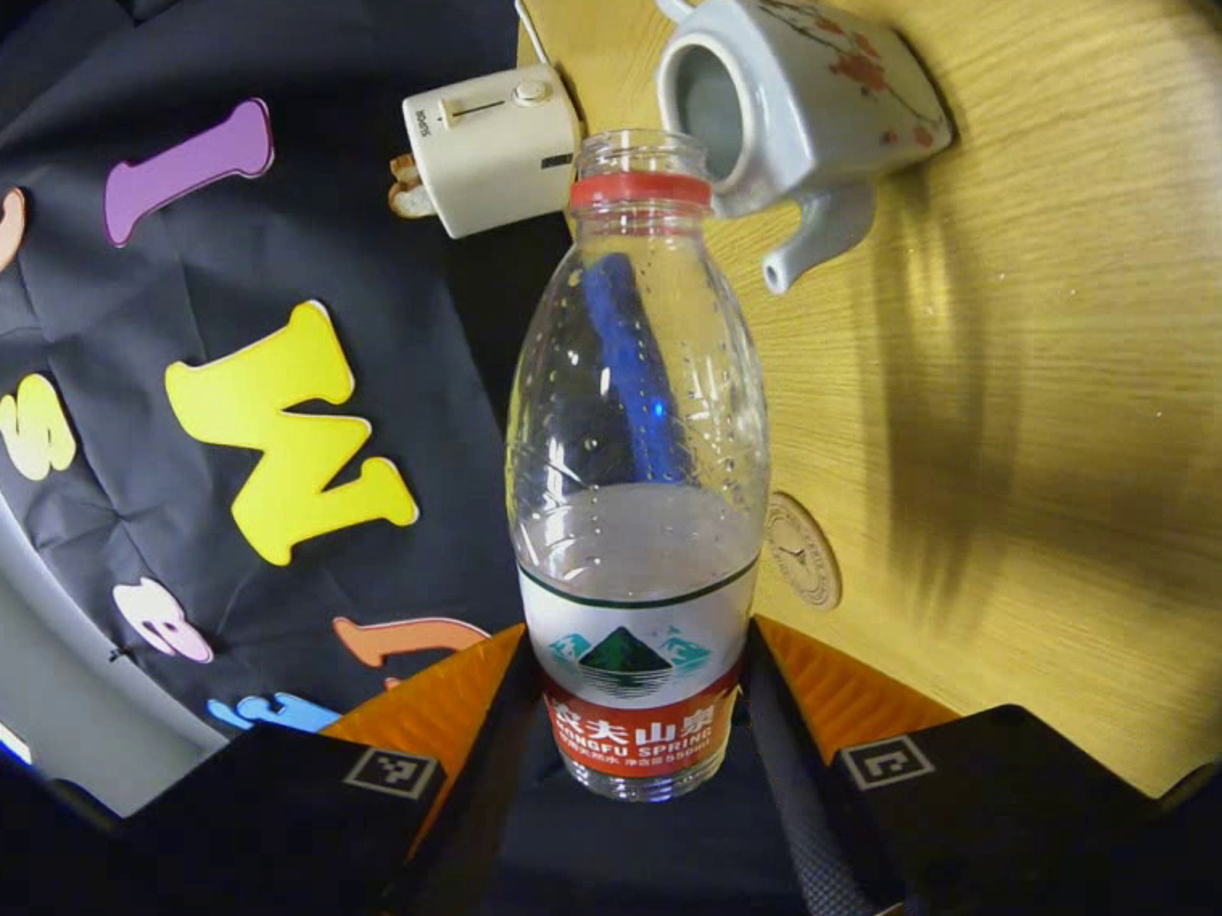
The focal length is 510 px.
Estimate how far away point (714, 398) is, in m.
0.092
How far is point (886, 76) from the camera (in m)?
0.099
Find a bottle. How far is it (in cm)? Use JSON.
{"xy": [636, 441], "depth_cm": 9.0}
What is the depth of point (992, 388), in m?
0.155
